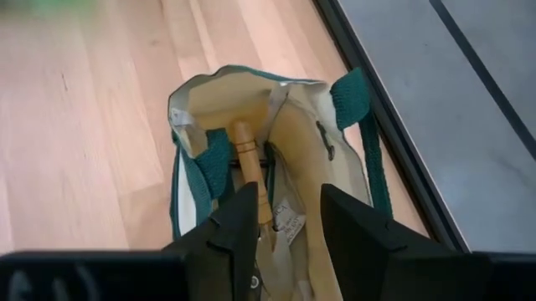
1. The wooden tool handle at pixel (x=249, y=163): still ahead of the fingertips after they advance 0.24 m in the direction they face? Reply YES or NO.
NO
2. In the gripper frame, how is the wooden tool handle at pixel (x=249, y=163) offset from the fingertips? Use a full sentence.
It's 0.025 m left, 0.041 m down and 0.128 m forward in the gripper's frame.
